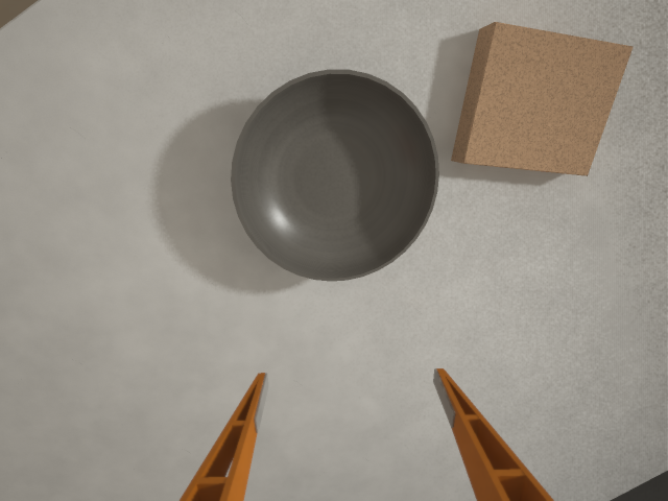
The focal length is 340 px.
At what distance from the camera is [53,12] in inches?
9.81

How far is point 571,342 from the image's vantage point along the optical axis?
0.434 meters

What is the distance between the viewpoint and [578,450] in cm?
51.3

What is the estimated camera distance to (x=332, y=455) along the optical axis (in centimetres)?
44.6

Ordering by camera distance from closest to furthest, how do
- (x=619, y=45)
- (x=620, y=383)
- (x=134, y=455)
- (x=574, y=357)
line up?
(x=619, y=45), (x=134, y=455), (x=574, y=357), (x=620, y=383)

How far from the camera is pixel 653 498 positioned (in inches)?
21.54

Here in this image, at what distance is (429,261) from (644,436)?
0.490 meters

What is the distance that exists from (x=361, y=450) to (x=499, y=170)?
38.2 cm

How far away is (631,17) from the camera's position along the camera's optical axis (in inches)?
12.04

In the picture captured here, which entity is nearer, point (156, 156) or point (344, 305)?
point (156, 156)

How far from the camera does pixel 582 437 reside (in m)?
0.504

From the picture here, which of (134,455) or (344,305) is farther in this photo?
(134,455)

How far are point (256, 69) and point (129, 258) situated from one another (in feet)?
0.672

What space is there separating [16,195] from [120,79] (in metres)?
0.134

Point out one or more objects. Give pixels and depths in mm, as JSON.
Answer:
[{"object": "bowl", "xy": [335, 174], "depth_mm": 315}, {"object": "box", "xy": [538, 99], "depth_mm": 295}]

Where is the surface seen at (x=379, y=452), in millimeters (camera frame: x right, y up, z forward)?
(61, -270, 456)

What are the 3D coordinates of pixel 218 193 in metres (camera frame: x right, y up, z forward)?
(-0.105, 0.052, 0.310)

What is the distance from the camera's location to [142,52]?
265 mm
